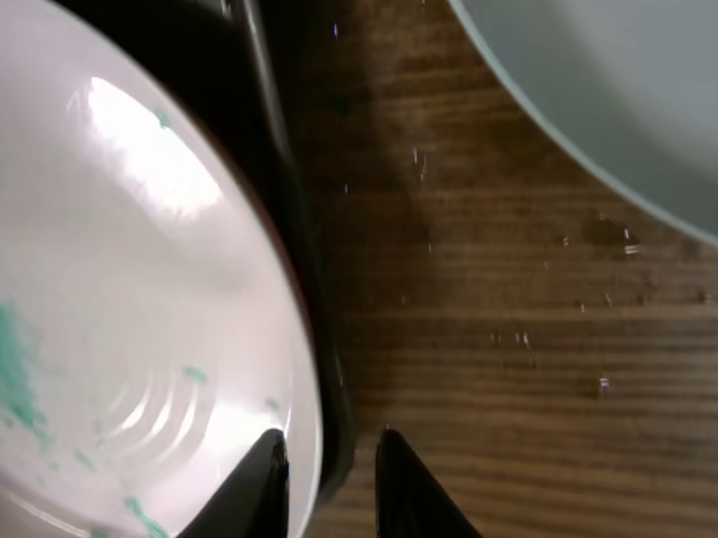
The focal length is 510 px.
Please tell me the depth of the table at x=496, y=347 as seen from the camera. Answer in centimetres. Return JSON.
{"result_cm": 12.5}
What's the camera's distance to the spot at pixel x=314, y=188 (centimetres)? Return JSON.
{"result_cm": 11.9}
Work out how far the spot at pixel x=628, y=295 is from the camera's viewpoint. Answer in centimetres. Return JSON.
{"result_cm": 11.2}
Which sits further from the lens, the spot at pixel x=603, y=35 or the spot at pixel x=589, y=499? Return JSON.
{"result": "spot at pixel x=589, y=499"}
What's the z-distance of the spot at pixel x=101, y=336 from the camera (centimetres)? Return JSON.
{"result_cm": 14.4}
